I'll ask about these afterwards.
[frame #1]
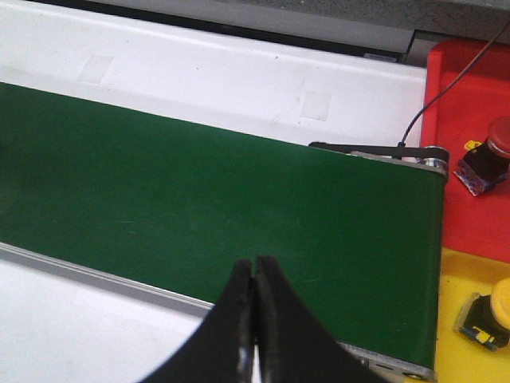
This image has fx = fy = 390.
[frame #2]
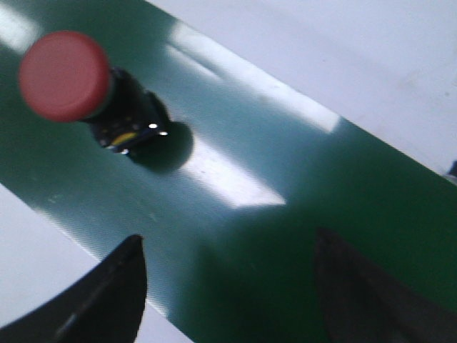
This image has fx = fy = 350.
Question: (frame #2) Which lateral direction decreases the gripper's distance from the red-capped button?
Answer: left

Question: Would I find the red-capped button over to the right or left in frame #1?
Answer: right

